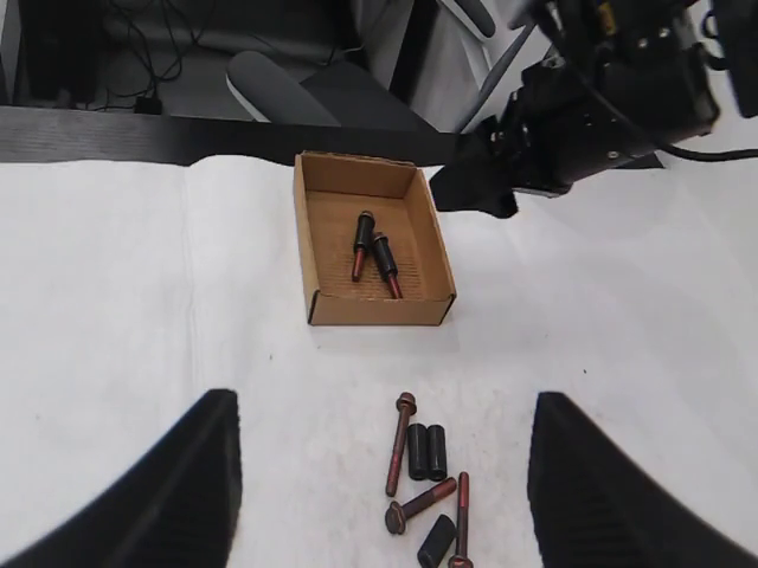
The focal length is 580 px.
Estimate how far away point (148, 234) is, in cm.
50.0
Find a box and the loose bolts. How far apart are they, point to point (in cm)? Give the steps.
Box: at (327, 236), depth ~ 53.3 cm
Loose bolts: at (398, 444), depth ~ 42.5 cm
Gap in the image plane ~ 16.7 cm
Depth gap = 53.3 - 42.5 = 10.8 cm
Straight-line distance = sqrt(gap in the image plane**2 + depth gap**2) = sqrt(16.7**2 + 10.8**2) = 19.9 cm
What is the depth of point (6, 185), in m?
0.487
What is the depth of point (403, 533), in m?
0.401
